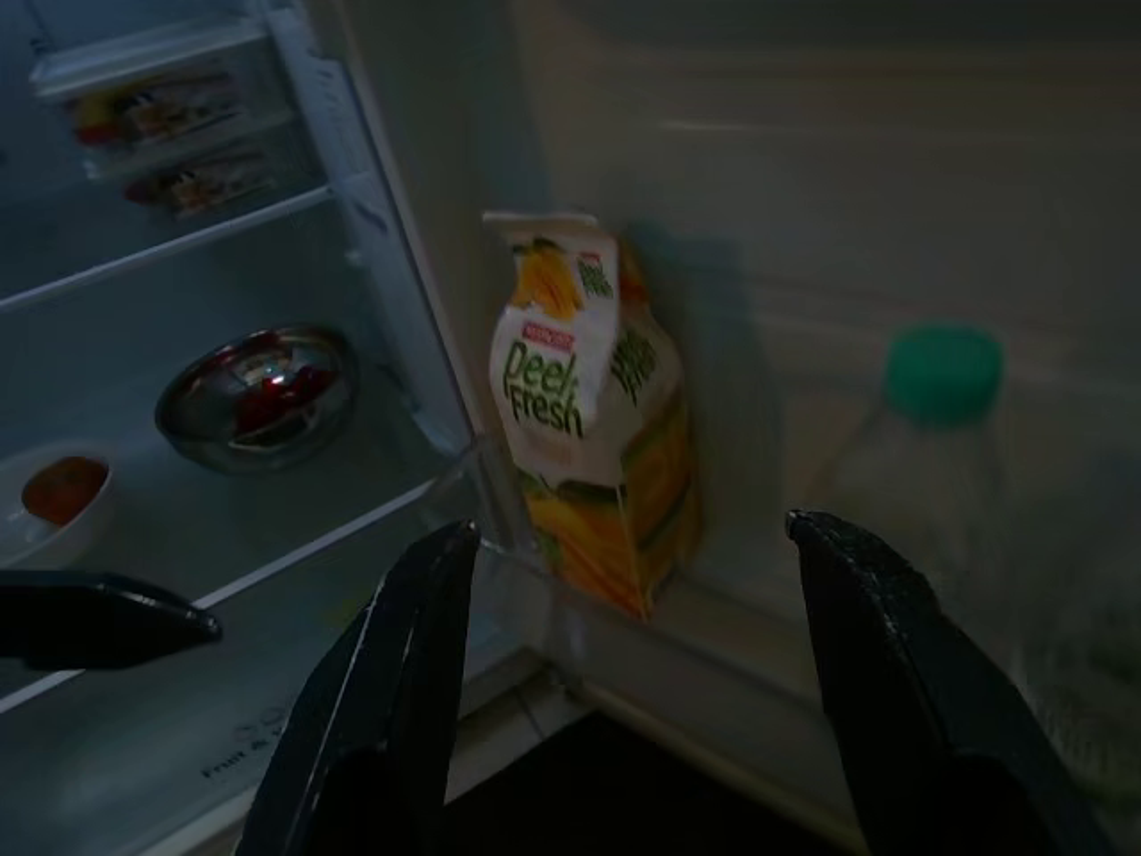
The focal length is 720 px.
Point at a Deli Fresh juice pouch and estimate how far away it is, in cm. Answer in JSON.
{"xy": [583, 364], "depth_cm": 29.0}
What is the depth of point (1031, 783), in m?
0.063
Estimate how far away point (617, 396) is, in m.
0.290
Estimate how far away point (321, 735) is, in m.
0.069
